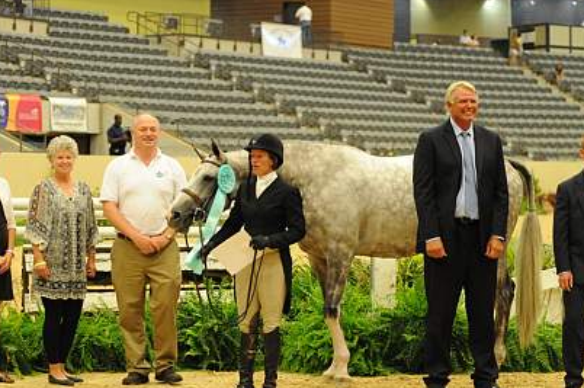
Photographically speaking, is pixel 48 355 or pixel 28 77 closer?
pixel 48 355

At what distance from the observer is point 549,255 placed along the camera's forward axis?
1343 cm

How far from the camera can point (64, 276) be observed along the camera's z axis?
9.46 metres

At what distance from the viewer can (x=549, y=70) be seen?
47067mm

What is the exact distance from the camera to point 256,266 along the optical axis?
9034 millimetres

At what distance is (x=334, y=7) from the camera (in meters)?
43.8

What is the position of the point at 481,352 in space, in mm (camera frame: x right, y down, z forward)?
(1269, 1060, 9241)

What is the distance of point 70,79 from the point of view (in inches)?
1249

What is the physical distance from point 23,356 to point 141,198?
5.38 feet

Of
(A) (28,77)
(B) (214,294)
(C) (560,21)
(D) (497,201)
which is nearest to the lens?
(D) (497,201)

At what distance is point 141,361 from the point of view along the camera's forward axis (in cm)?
969

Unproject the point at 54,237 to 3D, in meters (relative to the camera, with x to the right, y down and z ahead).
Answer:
(-1.64, 0.30, 9.51)

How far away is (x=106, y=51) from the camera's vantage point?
116ft

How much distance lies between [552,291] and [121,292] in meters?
4.14

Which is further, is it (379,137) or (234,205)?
(379,137)

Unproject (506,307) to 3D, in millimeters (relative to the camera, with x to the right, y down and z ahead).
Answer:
(1596, 844, 10292)

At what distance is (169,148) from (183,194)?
2023cm

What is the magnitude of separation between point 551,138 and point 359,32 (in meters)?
8.34

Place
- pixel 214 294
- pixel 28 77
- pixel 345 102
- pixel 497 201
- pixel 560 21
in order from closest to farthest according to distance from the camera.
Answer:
pixel 497 201 → pixel 214 294 → pixel 28 77 → pixel 345 102 → pixel 560 21

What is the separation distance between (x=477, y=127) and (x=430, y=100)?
1227 inches

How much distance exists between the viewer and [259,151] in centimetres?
901

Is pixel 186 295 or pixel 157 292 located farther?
pixel 186 295

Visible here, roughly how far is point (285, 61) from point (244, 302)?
31.1m
